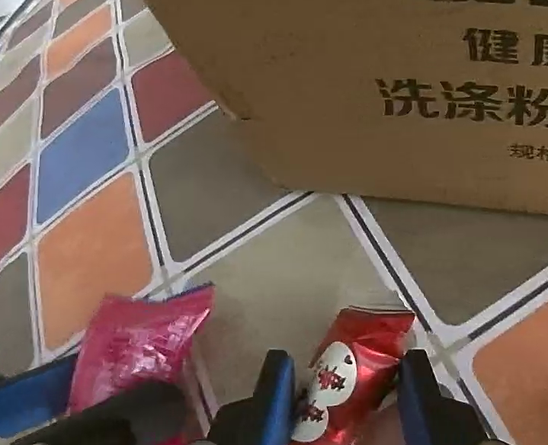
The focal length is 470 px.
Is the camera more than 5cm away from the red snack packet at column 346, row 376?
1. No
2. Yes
2.
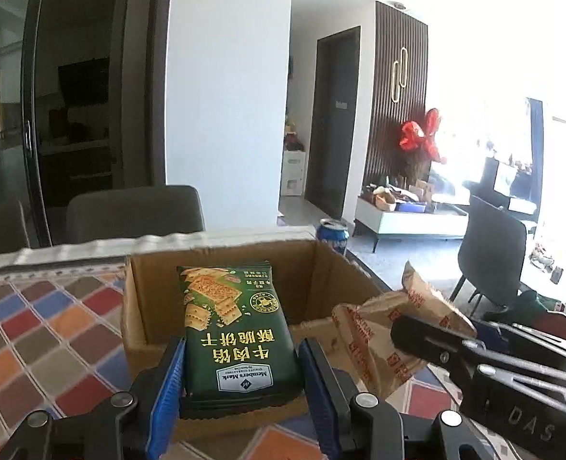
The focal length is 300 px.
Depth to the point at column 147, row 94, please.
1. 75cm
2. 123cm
2.
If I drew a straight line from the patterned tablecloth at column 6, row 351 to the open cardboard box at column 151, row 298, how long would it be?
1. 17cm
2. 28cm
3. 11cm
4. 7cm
2.
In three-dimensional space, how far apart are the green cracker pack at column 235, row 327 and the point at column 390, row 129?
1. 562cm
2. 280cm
2.
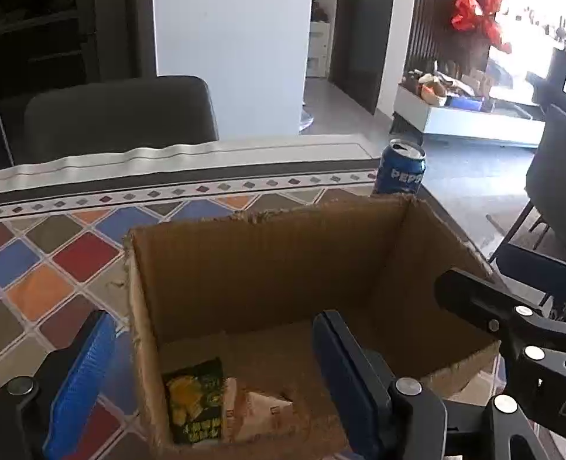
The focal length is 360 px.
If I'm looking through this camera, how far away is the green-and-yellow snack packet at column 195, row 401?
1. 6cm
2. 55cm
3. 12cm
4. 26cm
4.
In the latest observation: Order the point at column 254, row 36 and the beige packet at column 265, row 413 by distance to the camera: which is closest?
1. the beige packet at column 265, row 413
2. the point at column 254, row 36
1.
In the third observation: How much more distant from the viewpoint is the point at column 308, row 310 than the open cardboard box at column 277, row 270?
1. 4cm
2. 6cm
2.
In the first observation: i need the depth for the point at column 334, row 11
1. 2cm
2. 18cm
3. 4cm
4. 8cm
4.
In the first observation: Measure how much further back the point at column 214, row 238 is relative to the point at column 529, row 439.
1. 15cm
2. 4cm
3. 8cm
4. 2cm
3.
